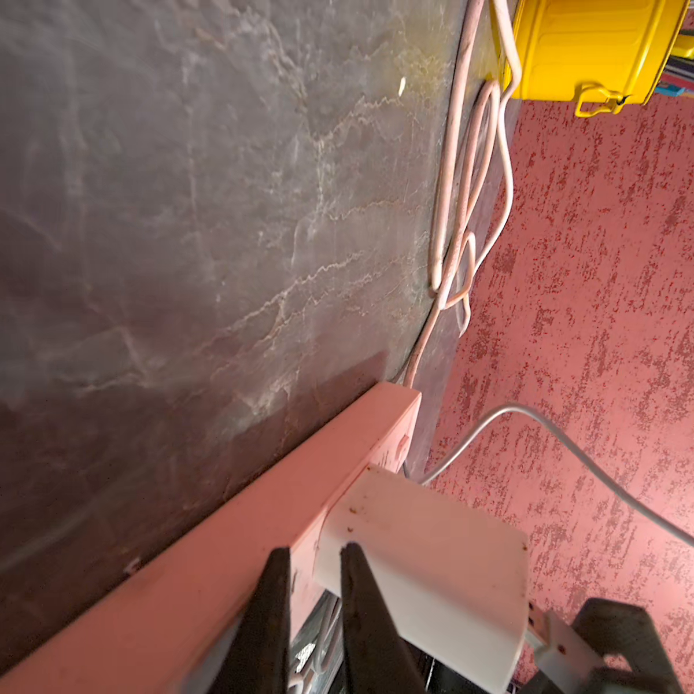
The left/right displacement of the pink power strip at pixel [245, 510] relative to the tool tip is 21 millimeters to the left.
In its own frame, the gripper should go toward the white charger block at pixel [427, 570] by 30 millimeters to the right and 12 millimeters down.
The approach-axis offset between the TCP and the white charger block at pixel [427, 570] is 7 millimeters.
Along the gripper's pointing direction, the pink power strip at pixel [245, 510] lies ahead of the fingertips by 19 millimeters.
